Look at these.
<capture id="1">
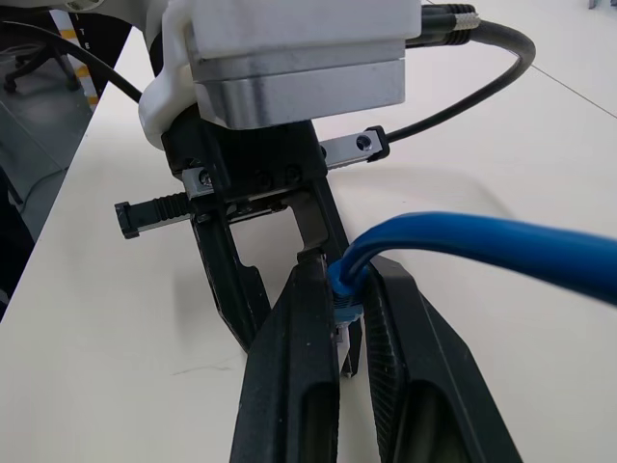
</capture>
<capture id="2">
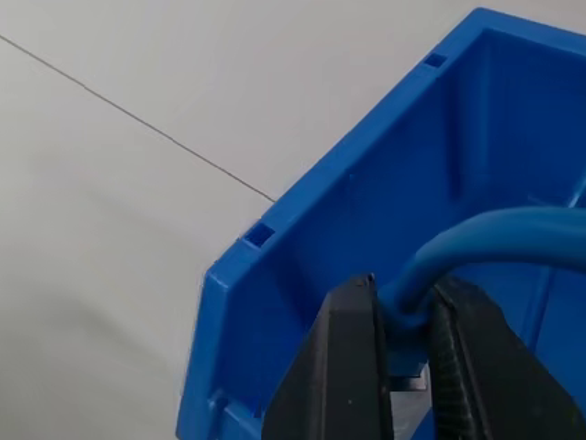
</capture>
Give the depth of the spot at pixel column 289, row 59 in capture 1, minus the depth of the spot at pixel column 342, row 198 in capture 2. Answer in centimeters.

-10.2 cm

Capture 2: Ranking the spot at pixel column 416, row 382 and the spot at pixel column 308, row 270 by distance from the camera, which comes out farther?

The spot at pixel column 308, row 270

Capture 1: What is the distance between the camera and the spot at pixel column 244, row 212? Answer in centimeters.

Around 14.0 cm

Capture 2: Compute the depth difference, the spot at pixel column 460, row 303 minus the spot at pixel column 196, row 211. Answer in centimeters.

Around -23.4 cm

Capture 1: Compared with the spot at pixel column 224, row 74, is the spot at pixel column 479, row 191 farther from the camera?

Yes

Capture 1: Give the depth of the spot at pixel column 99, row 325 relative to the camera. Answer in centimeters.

Around 17.0 cm

